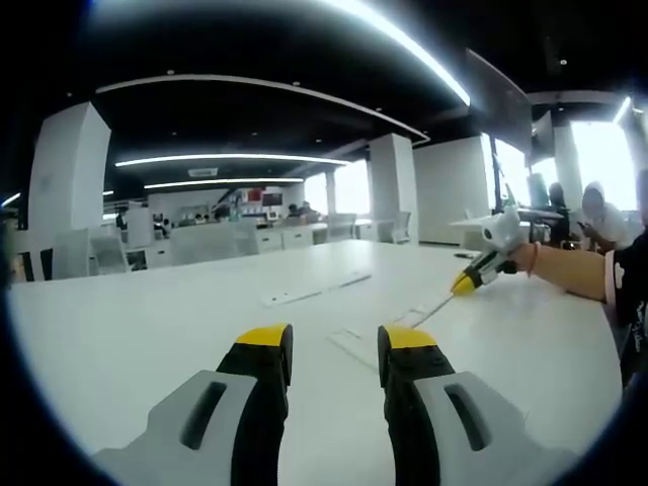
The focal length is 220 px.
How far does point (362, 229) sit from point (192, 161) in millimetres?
4200

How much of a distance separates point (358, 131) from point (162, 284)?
4208 millimetres

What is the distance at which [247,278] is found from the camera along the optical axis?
0.60 metres

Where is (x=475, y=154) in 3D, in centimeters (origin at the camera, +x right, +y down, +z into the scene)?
(303.9, -180.2, 354.7)

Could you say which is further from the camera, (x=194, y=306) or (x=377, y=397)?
(x=194, y=306)

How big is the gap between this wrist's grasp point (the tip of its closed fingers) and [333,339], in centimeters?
17.4

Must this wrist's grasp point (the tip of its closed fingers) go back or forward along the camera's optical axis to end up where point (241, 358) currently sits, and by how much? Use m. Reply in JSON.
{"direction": "back", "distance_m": 0.054}

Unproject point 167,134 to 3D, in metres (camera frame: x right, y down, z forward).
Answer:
(-2.893, -1.858, 2.614)

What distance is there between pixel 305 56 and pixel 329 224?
2143 millimetres

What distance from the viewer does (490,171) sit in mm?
3365

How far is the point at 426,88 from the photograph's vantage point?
7.649ft

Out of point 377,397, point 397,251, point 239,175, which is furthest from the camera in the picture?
point 239,175

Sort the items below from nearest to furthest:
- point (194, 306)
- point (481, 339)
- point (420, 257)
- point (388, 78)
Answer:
point (481, 339)
point (194, 306)
point (420, 257)
point (388, 78)

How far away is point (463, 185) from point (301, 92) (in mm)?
3665

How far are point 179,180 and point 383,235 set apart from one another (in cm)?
517.8

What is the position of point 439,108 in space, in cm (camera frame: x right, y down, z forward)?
(185.5, -224.1, 284.6)

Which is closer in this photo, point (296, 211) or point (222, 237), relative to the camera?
point (222, 237)

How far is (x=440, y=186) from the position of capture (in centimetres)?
432.8

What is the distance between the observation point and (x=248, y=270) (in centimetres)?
69.6

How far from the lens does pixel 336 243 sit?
47.65 inches

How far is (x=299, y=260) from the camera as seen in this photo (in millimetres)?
820

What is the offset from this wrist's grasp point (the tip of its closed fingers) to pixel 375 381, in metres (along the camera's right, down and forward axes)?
(0.048, 0.096, 0.060)

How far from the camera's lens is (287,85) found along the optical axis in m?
2.13

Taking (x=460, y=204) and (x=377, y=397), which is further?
(x=460, y=204)

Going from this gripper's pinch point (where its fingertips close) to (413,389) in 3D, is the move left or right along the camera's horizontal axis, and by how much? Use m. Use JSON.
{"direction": "right", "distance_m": 0.027}

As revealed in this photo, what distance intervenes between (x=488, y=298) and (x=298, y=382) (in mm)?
364

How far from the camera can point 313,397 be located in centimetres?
16.7
